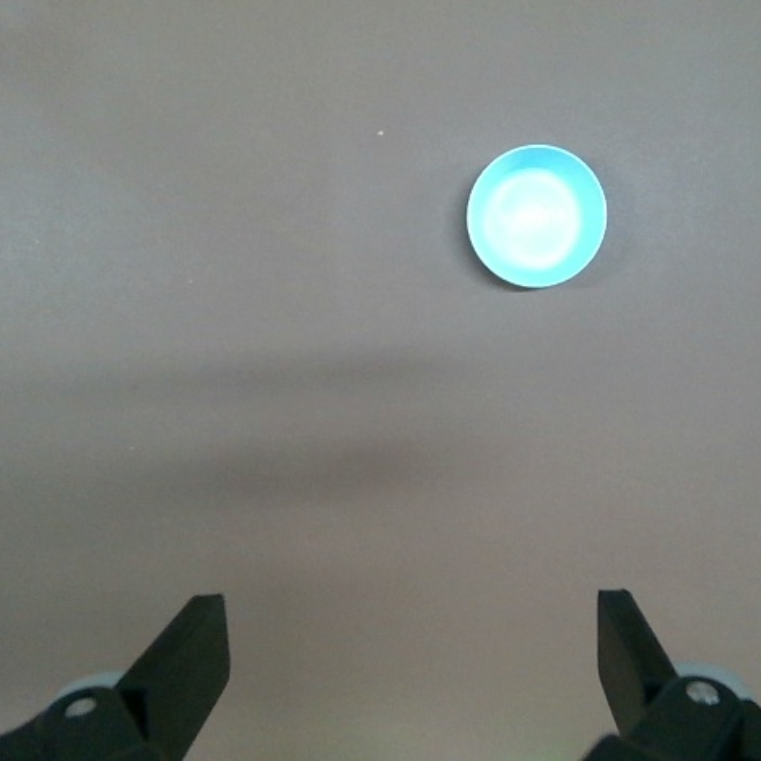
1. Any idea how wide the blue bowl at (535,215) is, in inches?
4.9 in
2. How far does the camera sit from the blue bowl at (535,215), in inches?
22.7 in
